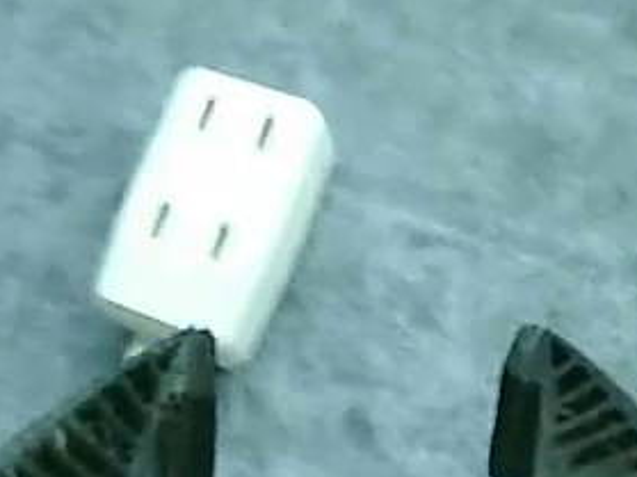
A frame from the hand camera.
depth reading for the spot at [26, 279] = 0.204 metres
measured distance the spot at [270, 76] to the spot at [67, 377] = 0.074 metres
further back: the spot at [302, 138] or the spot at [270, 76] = the spot at [270, 76]
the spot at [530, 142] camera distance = 0.205 metres
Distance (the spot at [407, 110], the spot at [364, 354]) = 0.052 metres
